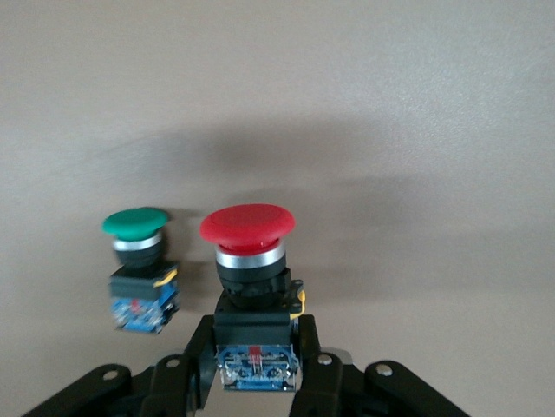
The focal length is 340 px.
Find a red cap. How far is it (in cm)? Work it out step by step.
Pixel: (245, 229)
Edges: (200, 233), (293, 226)
Apparent size = sqrt((293 - 200)^2 + (233 - 226)^2) = 93 px
Real size ≈ 4.1 cm
Distance from the camera = focal length * real size / apparent size = 340 * 4.1 / 93 = 15.0 cm
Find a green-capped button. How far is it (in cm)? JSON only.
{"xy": [132, 225], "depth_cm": 20.8}
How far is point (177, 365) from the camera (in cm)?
11.4
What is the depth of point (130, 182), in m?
0.23
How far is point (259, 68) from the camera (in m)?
0.20
